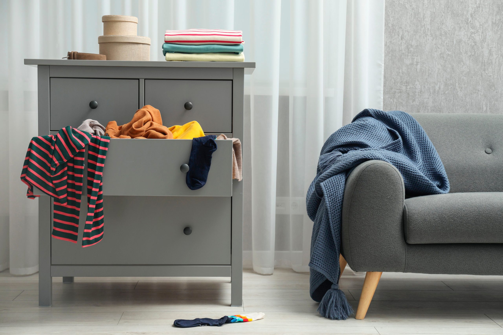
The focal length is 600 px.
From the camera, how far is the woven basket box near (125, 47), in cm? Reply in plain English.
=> The camera is 237 cm from the woven basket box near (125, 47).
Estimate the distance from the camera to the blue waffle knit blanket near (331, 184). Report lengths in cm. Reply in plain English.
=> That's 222 cm.
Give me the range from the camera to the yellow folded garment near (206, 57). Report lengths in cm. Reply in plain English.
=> Roughly 230 cm.
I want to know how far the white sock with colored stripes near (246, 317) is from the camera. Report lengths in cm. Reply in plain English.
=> It's 219 cm away.
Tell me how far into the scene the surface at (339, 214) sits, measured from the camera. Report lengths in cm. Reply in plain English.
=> Approximately 220 cm.
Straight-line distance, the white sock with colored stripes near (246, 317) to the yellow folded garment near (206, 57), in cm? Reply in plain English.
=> Best guess: 99 cm.
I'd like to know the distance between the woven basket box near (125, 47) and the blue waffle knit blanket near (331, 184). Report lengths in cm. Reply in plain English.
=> I'd say 98 cm.
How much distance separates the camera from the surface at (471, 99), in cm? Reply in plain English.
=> The camera is 303 cm from the surface at (471, 99).
